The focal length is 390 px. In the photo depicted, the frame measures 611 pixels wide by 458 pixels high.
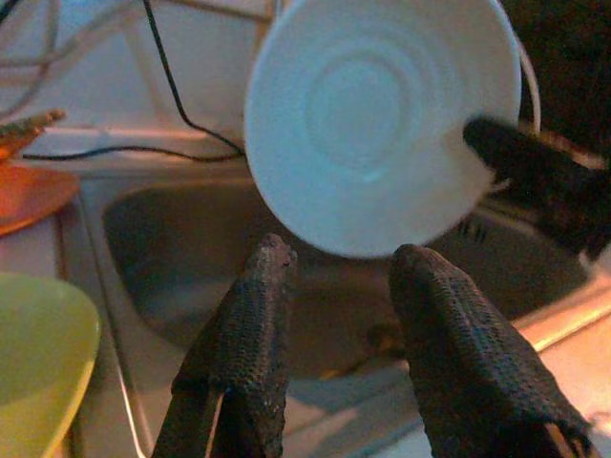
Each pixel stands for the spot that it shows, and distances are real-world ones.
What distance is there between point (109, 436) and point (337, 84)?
0.227 meters

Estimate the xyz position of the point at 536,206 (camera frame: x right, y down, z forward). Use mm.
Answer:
(139, -18, 229)

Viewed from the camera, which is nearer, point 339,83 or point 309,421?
point 309,421

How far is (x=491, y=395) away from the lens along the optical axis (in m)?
0.057

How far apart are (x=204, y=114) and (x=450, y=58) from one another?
38.2 cm

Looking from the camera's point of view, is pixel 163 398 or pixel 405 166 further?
pixel 405 166

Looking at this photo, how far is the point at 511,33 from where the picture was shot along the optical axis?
0.214 m

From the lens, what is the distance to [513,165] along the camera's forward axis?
0.740ft

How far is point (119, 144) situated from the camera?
500 millimetres

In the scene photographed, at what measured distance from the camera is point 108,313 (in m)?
0.224

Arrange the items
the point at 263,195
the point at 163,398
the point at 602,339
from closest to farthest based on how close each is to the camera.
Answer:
1. the point at 163,398
2. the point at 263,195
3. the point at 602,339

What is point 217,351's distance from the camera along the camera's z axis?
0.064 m

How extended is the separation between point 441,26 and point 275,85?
10.8 centimetres

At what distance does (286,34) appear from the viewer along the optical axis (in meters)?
0.204

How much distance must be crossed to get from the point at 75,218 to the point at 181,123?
9.55 inches

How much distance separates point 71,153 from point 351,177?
0.381 metres

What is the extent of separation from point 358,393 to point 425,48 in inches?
8.28

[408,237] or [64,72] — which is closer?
[408,237]

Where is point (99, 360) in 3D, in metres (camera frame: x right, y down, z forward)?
(-0.100, 0.060, 0.187)

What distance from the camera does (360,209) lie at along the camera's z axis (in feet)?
0.877

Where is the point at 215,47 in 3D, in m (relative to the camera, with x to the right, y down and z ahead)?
(-0.121, -0.255, 0.511)

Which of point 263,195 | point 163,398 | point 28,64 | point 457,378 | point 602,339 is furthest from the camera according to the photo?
point 28,64

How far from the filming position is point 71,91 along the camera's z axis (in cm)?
45.4
